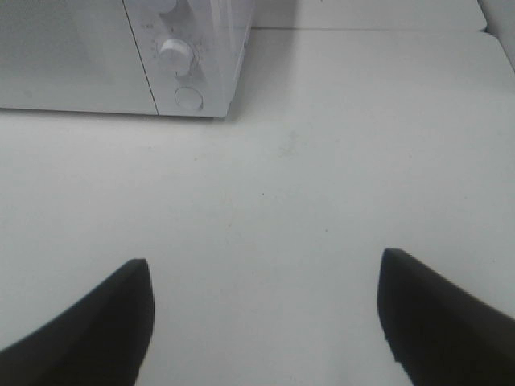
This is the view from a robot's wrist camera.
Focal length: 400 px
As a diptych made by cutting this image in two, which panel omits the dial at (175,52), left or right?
right

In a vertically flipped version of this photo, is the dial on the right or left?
left

